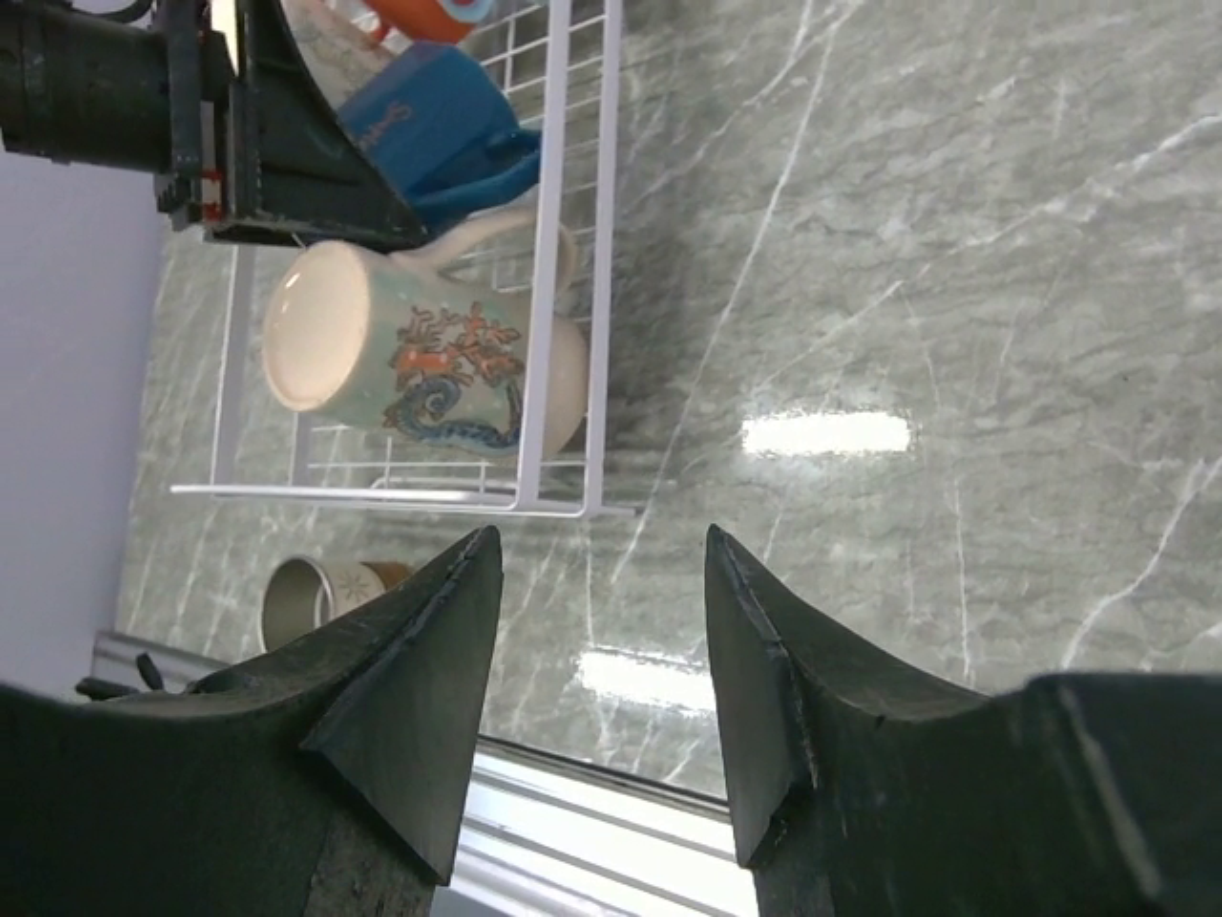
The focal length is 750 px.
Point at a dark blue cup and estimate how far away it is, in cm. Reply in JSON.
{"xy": [430, 119], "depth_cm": 36.4}
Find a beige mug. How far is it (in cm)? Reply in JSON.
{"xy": [308, 593], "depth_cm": 50.1}
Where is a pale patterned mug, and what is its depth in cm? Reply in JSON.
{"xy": [379, 342], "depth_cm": 30.3}
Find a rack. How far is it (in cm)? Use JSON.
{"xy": [554, 56], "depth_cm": 37.0}
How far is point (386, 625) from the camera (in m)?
0.095
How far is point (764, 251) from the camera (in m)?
0.412
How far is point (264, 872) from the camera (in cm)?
6.1
